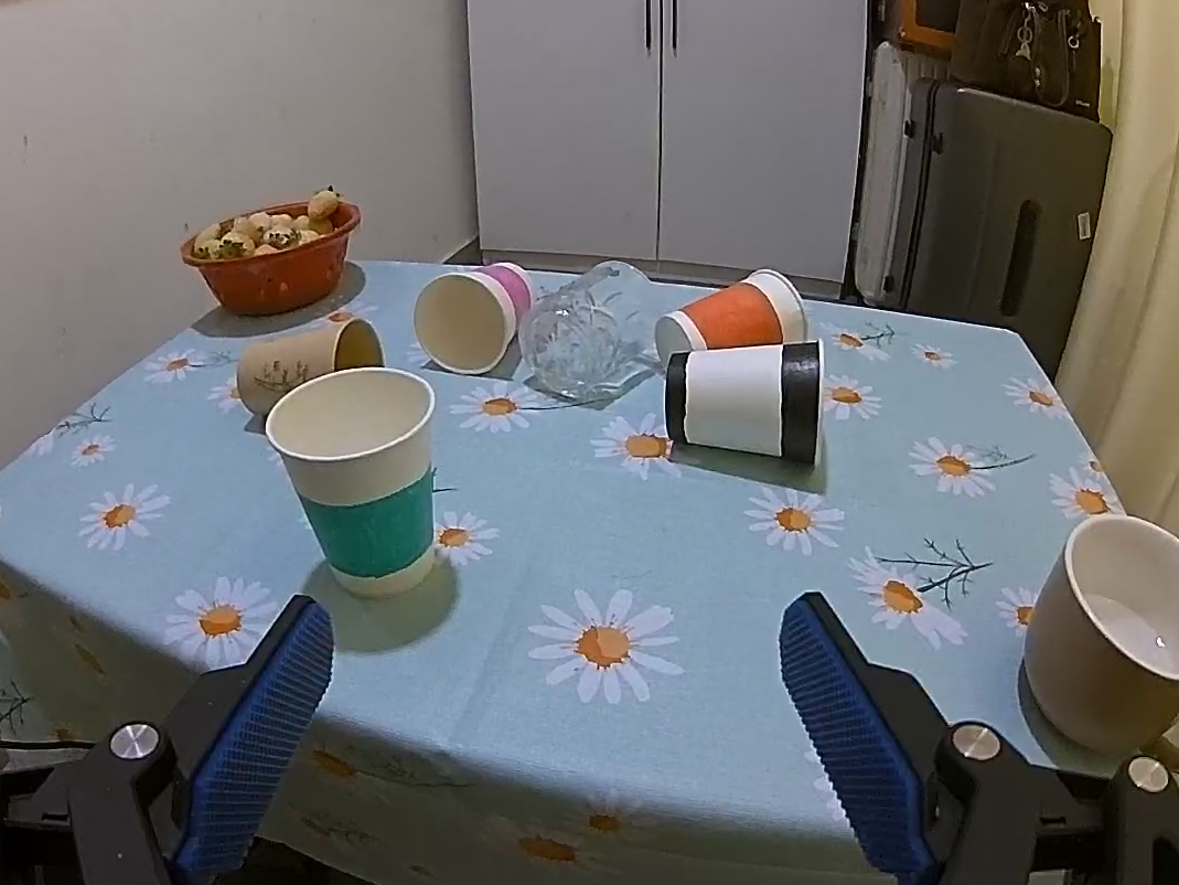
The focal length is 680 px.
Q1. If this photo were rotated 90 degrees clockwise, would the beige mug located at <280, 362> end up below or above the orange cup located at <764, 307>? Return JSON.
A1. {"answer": "above"}

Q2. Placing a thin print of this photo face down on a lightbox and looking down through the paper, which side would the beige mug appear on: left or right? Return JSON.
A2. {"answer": "right"}

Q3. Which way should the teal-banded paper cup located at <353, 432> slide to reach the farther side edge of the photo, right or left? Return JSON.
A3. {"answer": "right"}

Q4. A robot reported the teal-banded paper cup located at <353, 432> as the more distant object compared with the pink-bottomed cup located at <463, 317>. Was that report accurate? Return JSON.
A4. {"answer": "no"}

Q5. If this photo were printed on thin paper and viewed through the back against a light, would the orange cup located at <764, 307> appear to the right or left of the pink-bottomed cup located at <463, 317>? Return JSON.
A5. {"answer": "left"}

